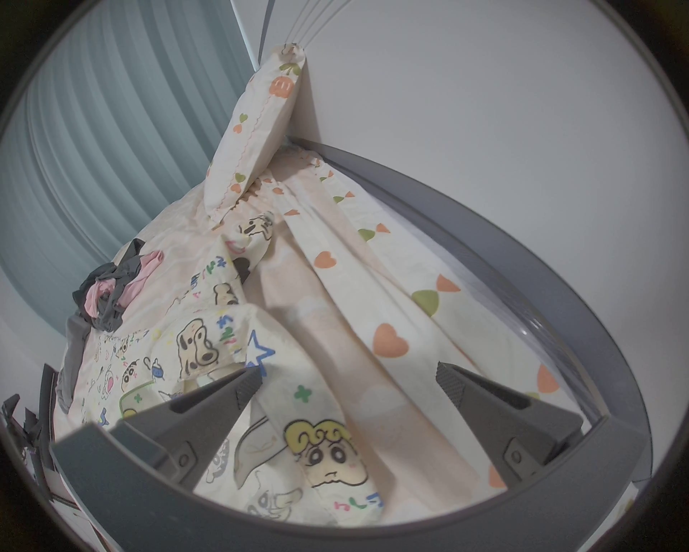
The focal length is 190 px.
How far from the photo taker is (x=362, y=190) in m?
0.268

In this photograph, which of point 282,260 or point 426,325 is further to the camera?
point 282,260

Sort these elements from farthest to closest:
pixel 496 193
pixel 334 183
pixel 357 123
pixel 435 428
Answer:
pixel 334 183 → pixel 357 123 → pixel 496 193 → pixel 435 428

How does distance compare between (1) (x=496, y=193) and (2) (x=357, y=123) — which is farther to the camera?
(2) (x=357, y=123)

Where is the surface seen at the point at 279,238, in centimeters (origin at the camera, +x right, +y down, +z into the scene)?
(-7.6, -4.3, 21.0)

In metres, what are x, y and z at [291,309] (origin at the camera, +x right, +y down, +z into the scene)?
(-0.042, 0.027, 0.145)

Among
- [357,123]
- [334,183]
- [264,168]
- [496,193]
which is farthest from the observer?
[264,168]

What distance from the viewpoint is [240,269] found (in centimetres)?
17.5

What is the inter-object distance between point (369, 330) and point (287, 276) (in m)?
0.095

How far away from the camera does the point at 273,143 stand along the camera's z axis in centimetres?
34.6

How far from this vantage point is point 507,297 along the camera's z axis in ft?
0.407

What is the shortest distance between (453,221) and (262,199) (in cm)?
32.6

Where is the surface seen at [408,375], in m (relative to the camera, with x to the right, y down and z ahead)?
(0.038, 0.059, 0.098)

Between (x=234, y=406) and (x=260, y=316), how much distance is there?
0.178 ft

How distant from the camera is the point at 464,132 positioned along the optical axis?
3.97 inches

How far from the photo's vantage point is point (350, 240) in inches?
8.07

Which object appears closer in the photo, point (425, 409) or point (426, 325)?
point (425, 409)

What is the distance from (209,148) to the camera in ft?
2.946

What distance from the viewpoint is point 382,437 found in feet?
0.257

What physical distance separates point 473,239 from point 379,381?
148mm

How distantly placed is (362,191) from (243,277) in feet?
0.675

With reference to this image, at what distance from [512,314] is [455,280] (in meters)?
0.056

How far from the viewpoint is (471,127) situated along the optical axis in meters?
0.093
